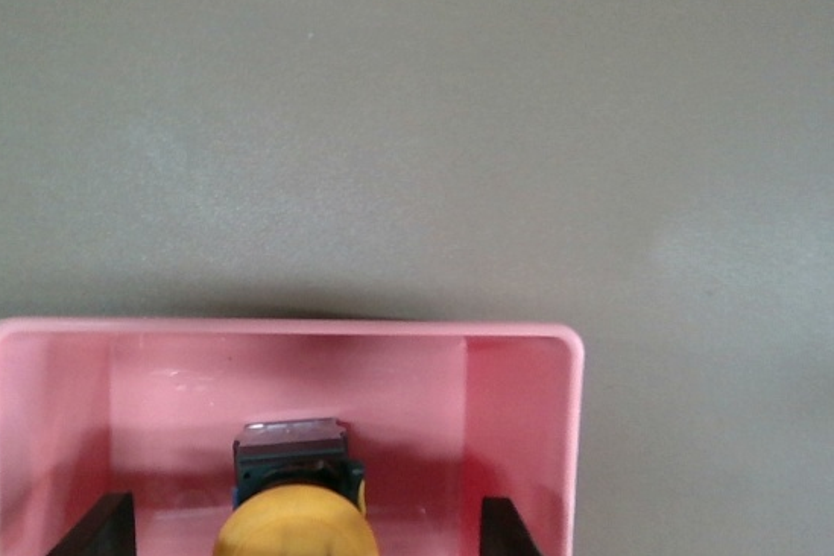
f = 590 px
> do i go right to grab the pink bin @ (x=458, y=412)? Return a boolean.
true
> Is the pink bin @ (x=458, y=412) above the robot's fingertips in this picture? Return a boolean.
true
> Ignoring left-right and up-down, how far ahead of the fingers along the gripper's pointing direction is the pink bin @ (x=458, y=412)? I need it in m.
0.054 m
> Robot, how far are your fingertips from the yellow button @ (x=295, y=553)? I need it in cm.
3.3 cm
